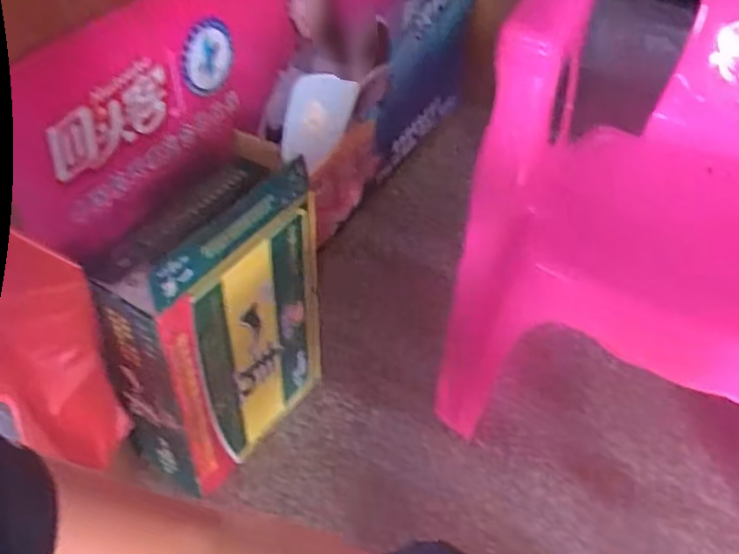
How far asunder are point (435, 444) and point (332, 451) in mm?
159

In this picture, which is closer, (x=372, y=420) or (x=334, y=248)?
(x=372, y=420)

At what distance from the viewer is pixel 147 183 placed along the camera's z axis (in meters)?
0.800

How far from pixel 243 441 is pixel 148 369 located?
0.252m

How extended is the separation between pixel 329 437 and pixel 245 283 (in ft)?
1.176

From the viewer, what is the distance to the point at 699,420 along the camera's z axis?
111.0 centimetres

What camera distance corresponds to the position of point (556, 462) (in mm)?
1060

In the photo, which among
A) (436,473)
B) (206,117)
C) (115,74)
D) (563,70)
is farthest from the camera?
(436,473)

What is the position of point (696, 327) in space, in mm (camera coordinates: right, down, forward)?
(345, 53, 730)

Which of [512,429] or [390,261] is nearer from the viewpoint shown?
[512,429]

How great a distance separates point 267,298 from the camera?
34.26 inches

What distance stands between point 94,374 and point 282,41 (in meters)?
0.475

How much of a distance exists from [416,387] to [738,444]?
50.5 centimetres

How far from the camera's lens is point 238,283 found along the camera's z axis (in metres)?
0.794

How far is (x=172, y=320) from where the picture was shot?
72.6 centimetres

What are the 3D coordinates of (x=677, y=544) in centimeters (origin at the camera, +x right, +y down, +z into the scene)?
(42.6, 37.1, 95.8)

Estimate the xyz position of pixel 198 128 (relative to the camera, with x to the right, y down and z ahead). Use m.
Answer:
(-0.205, -0.177, 0.828)

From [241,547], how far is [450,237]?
1.082m

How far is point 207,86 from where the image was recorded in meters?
0.798

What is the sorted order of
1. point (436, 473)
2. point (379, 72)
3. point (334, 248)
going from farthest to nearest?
1. point (334, 248)
2. point (379, 72)
3. point (436, 473)

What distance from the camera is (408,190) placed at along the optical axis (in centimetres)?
139.5

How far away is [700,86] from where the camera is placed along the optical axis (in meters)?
1.022

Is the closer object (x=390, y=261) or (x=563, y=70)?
(x=563, y=70)
